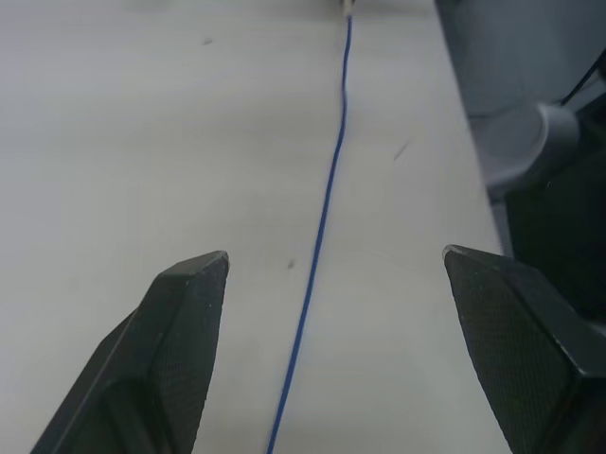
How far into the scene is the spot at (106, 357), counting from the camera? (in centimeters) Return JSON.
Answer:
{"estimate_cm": 6.0}
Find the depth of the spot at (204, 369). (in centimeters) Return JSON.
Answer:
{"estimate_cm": 7.9}
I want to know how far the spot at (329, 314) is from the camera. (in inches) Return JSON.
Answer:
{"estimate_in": 6.3}
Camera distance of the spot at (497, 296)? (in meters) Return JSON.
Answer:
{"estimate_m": 0.074}
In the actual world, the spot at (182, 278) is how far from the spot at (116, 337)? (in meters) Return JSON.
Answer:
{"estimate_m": 0.016}
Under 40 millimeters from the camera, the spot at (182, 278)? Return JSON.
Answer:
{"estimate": false}
